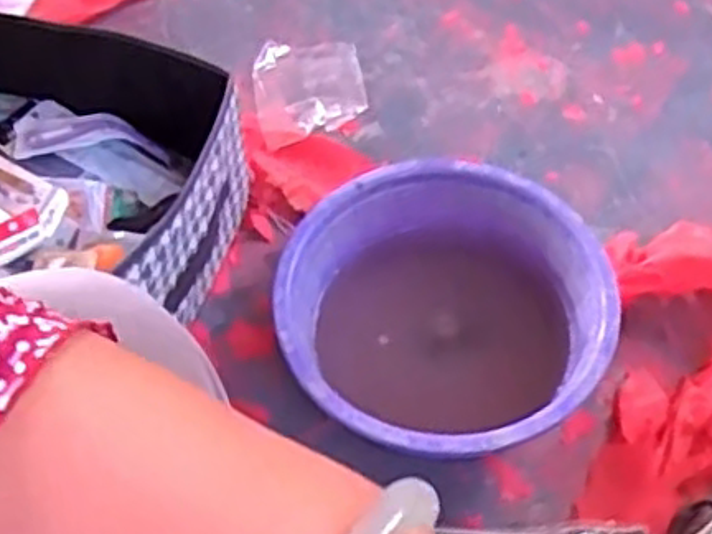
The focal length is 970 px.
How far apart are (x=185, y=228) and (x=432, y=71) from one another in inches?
17.23

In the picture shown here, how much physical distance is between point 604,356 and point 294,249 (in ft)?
0.950

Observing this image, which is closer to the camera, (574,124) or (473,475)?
(473,475)

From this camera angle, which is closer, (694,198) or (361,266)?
(361,266)

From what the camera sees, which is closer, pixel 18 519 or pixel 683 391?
pixel 18 519

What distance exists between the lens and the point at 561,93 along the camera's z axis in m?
1.126

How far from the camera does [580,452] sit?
87.5cm

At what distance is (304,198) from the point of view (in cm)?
105.8

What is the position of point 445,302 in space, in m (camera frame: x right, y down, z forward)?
(0.086, 0.033, 0.927)

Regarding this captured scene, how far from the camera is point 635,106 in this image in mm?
1120

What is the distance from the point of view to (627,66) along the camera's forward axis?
1163 millimetres

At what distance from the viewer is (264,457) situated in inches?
11.17

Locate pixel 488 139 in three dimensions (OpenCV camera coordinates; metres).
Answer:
(0.151, -0.146, 1.098)

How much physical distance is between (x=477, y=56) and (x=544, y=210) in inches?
13.29

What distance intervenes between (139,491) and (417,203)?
0.671 metres

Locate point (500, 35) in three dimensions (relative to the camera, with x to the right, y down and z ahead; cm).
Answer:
(17.9, -28.7, 119.3)

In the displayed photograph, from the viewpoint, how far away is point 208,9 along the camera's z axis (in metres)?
1.261

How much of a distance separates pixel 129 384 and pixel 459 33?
3.174 ft

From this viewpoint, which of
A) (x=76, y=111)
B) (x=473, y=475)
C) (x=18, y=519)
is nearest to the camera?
(x=18, y=519)

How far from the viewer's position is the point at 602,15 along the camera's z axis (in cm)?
121.6

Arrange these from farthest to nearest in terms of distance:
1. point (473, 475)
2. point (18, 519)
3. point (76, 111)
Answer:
point (76, 111) > point (473, 475) > point (18, 519)

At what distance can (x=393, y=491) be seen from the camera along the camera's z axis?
271 millimetres

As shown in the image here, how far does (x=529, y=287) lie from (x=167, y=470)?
26.29 inches
